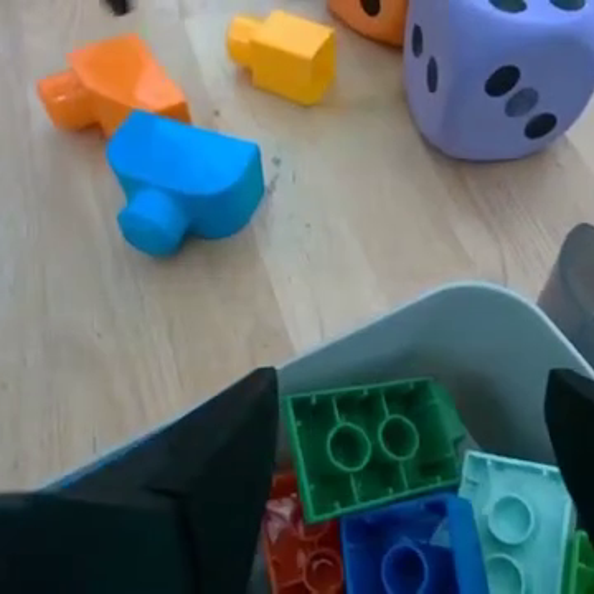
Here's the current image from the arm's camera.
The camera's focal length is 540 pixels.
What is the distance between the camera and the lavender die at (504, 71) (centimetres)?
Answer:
23.6
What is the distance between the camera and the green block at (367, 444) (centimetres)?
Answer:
14.3
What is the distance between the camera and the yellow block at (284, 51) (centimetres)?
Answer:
27.5
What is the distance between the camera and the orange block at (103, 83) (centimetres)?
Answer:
25.2
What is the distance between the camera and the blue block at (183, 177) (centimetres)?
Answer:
22.4
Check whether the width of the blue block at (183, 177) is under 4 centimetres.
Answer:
No.
